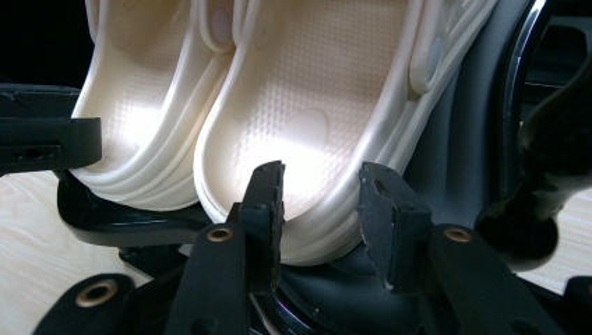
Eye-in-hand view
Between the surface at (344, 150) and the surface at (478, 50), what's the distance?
11.0 cm.
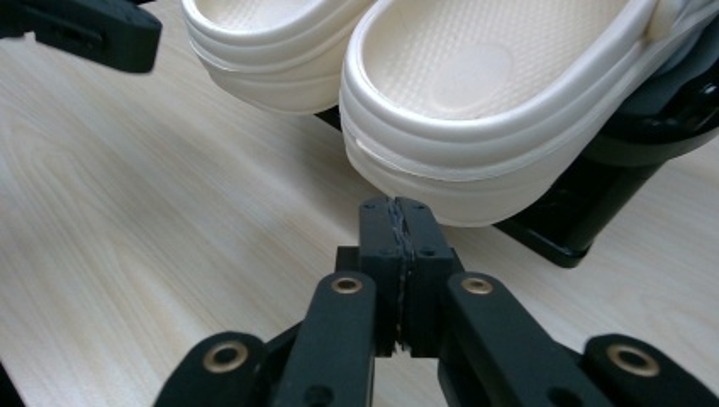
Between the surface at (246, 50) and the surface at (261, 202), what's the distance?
11.9 cm.
